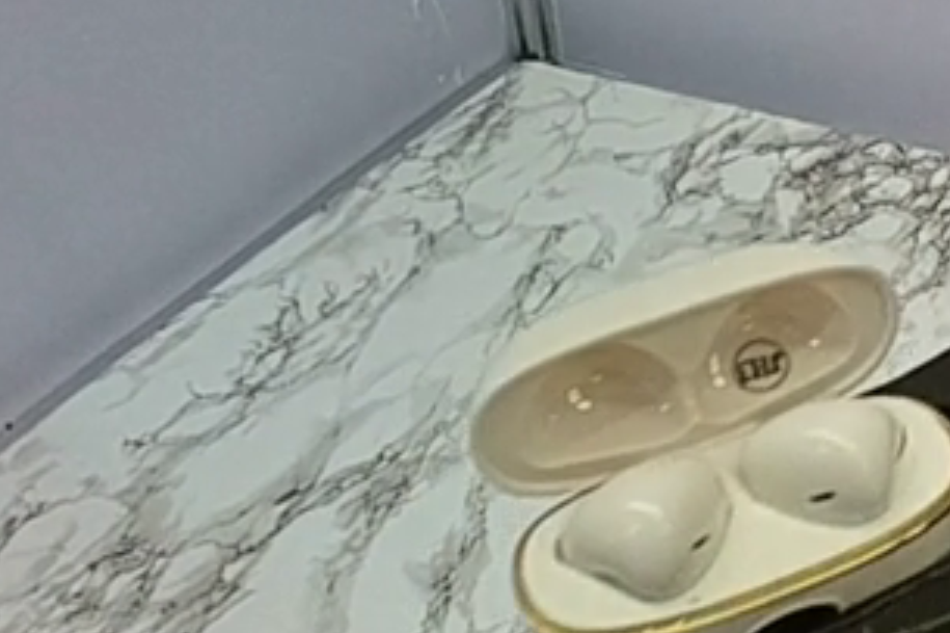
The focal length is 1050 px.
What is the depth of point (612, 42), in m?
0.905
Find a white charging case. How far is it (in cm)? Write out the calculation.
Position in the image: (677, 360)
Edge pixels: (628, 290), (786, 619)
Apparent span = √((786 − 628)² + (619 − 290)²) = 365 px
Physical span ≈ 4.1 cm
Distance from the camera = focal length × physical span ÷ apparent span = 1050 × 4.1 ÷ 365 = 11.8 cm
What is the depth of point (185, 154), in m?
0.688
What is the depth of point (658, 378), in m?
0.119
